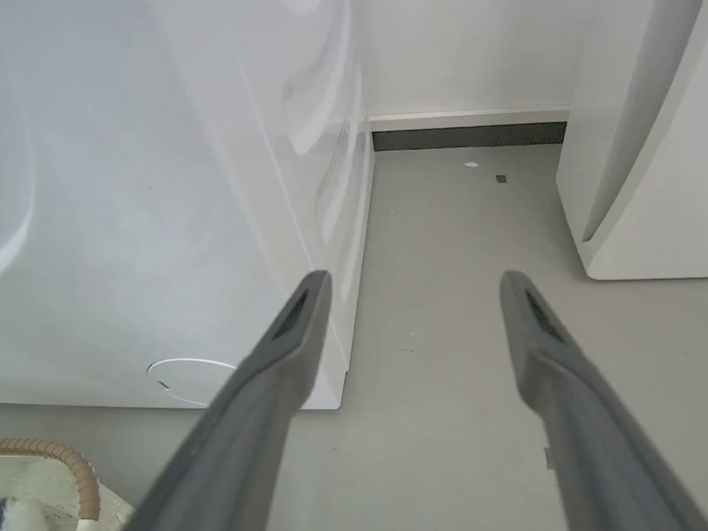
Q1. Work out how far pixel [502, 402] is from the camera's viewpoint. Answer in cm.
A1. That's 45.2 cm.

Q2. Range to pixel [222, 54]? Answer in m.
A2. About 0.213 m.

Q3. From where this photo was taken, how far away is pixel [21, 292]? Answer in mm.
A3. 326 mm from the camera.

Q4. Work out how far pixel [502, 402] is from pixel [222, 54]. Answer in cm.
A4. approx 41.6 cm

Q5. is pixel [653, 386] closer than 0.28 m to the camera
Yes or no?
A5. no

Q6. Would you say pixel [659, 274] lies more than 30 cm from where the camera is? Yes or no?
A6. yes

